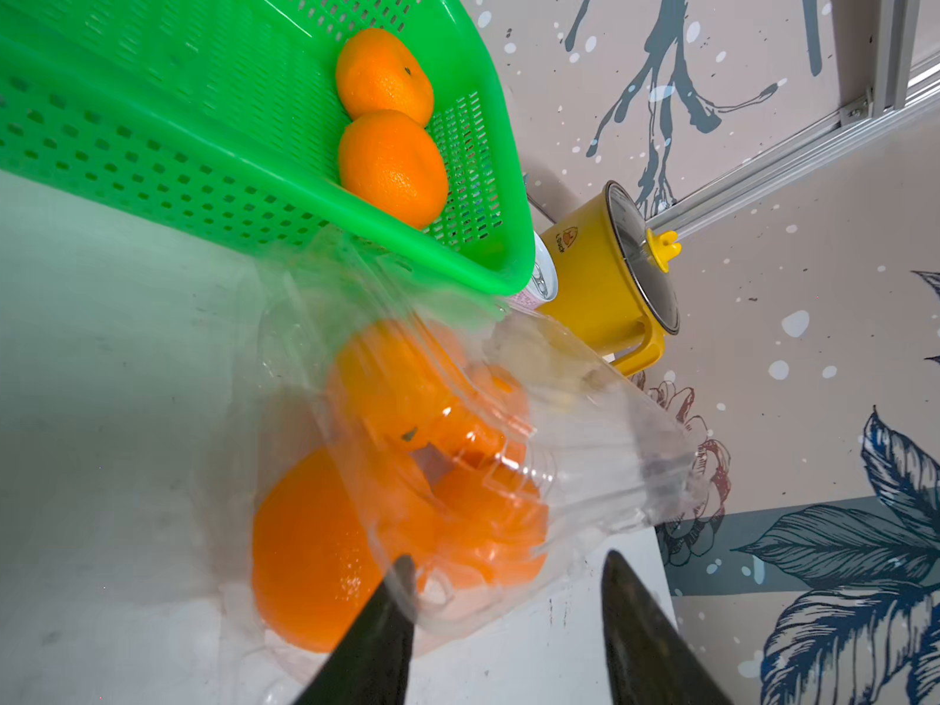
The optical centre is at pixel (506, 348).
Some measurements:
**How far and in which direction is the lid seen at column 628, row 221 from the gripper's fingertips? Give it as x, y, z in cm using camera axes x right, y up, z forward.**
(12.6, 16.9, 31.4)

